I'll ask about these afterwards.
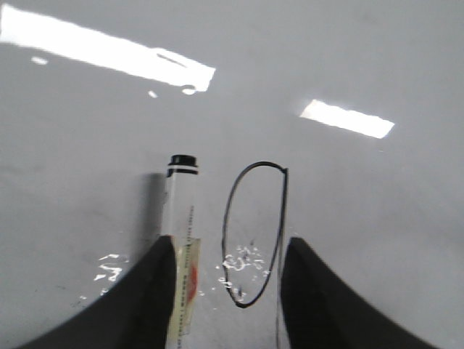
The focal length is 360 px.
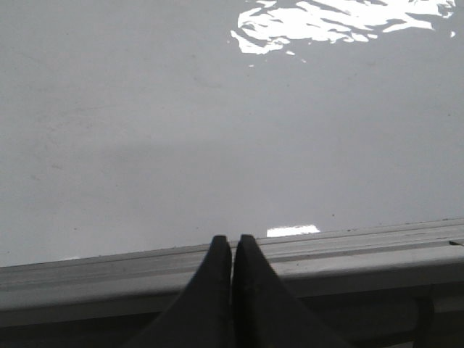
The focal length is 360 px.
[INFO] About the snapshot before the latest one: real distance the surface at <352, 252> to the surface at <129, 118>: 8 inches
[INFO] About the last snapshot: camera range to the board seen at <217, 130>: 7 inches
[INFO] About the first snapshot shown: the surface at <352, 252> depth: 11 inches
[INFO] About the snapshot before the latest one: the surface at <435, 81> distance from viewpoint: 15 inches
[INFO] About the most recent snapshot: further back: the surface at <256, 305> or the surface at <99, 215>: The surface at <99, 215>
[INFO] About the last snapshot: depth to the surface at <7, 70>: 8 inches
